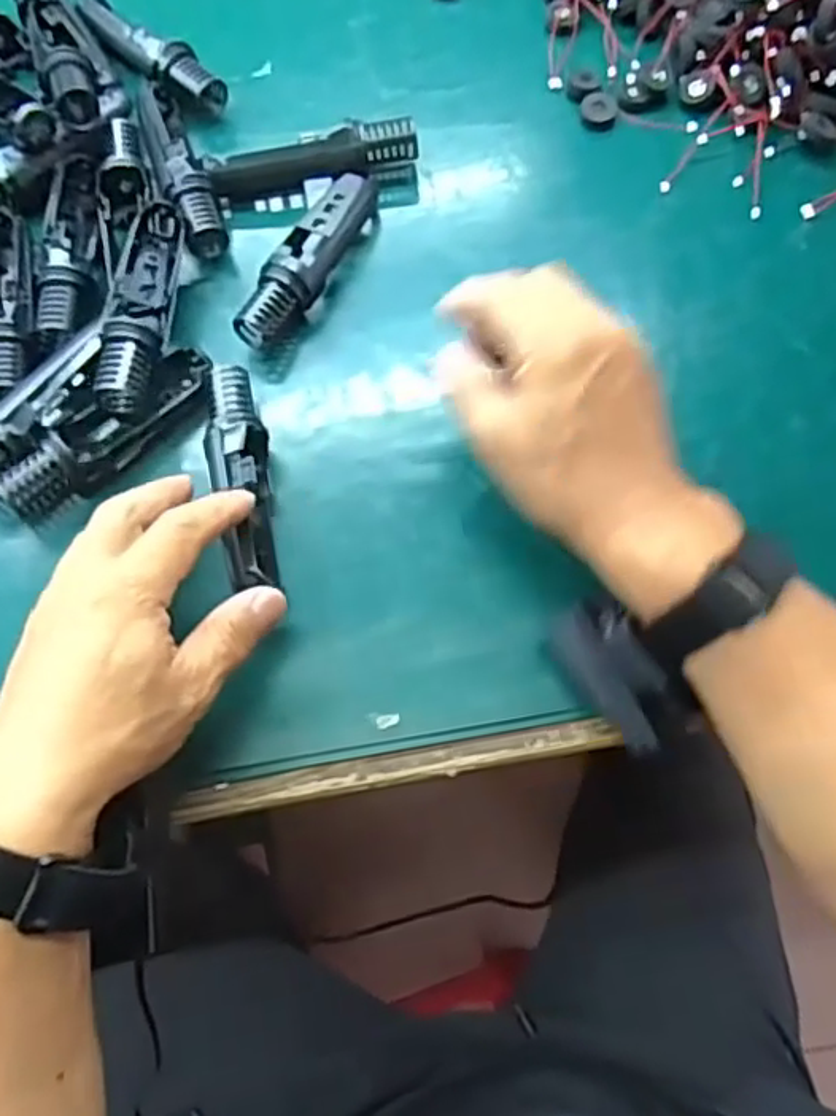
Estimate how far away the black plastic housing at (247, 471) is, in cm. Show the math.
Endpoints: (228, 365), (246, 590)
Real span: about 11.1 cm
Span in pixels = sqrt((246 - 228)^2 + (590 - 365)^2) = 226 px
Focal length: about 890 px
Depth = focal length * real span / span in pixels = 890 * 11.1 / 226 = 43.7 cm
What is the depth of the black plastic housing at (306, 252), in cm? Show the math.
Endpoints: (371, 176), (245, 343)
Real span: about 11.5 cm
Span in pixels = sqrt((371 - 245)^2 + (343 - 176)^2) = 209 px
Depth = focal length * real span / span in pixels = 890 * 11.5 / 209 = 49.0 cm
